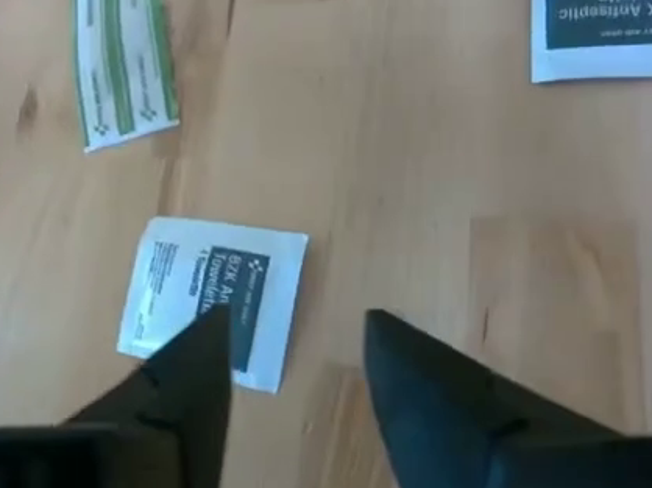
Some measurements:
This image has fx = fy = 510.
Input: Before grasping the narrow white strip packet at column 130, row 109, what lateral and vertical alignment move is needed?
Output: 0.059 m left, 0.037 m up
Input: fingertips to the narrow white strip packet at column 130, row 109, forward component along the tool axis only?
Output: 0.102 m
